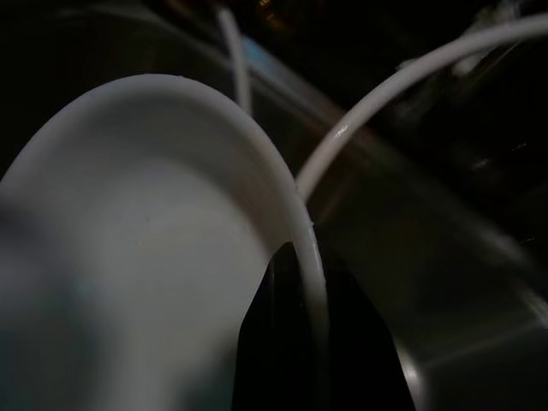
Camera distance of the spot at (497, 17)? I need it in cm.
28.4cm

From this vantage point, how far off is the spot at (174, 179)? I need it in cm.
12.9cm

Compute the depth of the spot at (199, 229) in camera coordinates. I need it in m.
0.127m

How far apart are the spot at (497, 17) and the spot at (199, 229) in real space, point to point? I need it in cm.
30.6cm

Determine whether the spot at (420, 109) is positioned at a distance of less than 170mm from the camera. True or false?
False

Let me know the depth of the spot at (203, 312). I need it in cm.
12.1cm

